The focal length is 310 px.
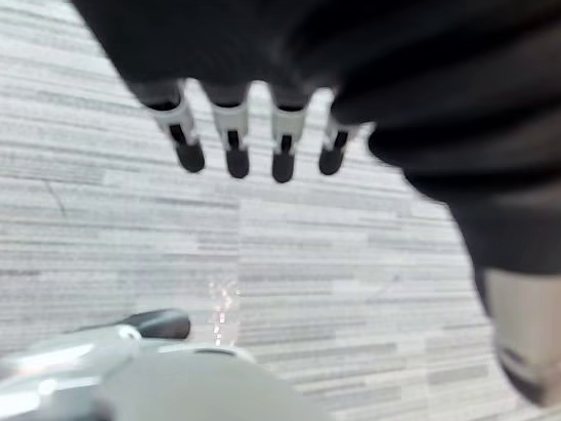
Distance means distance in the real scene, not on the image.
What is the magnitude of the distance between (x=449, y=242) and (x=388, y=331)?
0.333 metres

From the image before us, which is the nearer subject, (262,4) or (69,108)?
(262,4)

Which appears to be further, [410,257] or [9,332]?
[410,257]

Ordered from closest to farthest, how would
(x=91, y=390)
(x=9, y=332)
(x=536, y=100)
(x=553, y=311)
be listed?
(x=536, y=100) → (x=553, y=311) → (x=91, y=390) → (x=9, y=332)

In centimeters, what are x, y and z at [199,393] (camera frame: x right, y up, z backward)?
(-3.8, -8.6, -14.0)

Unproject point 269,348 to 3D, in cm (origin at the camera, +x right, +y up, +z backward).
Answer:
(-2.2, -28.8, -62.6)

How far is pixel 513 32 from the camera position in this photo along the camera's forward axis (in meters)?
0.052

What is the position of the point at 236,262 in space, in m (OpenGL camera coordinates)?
(-0.091, -0.109, -0.632)

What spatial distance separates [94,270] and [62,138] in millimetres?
247

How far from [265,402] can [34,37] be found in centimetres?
74.5

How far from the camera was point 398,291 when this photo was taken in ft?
2.552

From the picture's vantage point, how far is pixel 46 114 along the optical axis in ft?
1.842

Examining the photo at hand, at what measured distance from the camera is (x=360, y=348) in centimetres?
71.0

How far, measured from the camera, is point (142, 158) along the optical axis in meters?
0.605

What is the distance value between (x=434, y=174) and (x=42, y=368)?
0.275 meters

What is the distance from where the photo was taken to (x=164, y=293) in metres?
0.572

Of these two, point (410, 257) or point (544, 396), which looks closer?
point (544, 396)

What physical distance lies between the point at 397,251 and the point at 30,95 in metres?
0.851

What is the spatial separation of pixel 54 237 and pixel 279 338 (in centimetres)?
46.5

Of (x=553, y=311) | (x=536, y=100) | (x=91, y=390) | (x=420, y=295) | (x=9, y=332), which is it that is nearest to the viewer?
(x=536, y=100)

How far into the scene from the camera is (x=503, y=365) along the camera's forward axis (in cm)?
18.1

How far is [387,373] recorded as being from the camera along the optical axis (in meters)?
0.727

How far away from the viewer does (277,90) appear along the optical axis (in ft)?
0.275
